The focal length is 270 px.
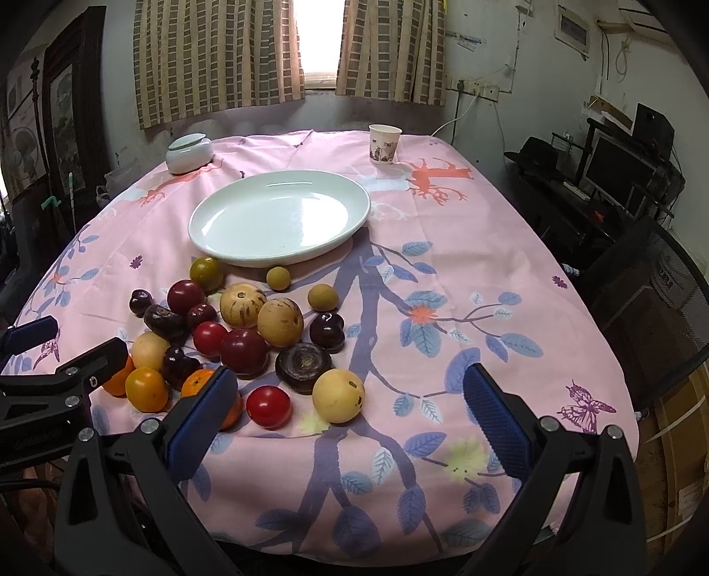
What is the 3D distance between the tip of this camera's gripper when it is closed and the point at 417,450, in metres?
0.083

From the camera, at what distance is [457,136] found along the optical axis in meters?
1.117

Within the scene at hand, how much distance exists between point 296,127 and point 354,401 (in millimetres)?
1318

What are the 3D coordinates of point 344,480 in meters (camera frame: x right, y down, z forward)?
(-0.004, 0.115, 0.135)

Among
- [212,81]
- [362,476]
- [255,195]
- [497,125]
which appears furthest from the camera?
[497,125]

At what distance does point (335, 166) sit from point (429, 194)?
0.222m

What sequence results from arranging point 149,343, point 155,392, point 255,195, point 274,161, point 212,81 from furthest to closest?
point 212,81, point 274,161, point 255,195, point 149,343, point 155,392

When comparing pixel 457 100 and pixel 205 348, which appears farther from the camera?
pixel 457 100

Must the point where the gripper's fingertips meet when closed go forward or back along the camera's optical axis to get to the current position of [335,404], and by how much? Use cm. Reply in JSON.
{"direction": "forward", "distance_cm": 4.0}

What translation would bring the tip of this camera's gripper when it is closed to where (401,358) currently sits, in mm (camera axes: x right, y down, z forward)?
(42, 22, 95)

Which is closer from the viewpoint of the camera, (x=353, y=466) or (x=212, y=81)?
(x=353, y=466)

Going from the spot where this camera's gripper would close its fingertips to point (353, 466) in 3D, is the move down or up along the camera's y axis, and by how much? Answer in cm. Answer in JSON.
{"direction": "down", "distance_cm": 7.1}

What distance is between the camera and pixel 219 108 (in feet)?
3.063

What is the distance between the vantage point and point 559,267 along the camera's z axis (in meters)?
0.316

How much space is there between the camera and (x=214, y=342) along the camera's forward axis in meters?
0.208

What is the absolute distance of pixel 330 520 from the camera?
4.72 inches

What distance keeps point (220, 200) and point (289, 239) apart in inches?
6.33

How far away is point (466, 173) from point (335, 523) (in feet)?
2.024

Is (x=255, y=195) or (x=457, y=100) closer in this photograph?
(x=255, y=195)

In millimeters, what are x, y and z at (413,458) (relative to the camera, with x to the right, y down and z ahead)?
(40, 108, 147)

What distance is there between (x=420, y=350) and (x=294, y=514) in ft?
0.546

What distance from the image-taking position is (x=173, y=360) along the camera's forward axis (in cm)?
18.4

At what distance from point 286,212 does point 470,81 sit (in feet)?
4.032

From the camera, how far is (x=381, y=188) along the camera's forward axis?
0.460m

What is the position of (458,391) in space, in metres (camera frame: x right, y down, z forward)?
(0.087, 0.083, 0.197)

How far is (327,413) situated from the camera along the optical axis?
0.171 metres

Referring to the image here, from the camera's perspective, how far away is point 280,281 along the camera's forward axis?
27.4cm
